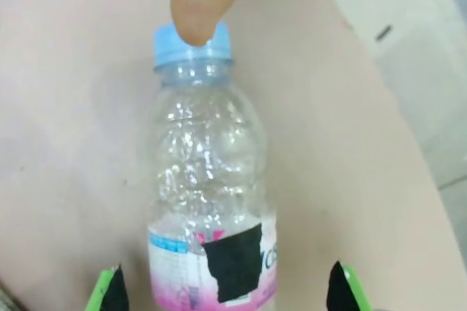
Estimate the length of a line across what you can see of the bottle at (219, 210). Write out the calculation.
Real size ≈ 4.8 cm
Endpoints: (151, 212), (272, 210)
Size in pixels = √((272 - 151)² + (212 - 210)²) = 121 px
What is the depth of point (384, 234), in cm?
19.8
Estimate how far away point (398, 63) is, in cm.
108.8
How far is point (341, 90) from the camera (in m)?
0.18
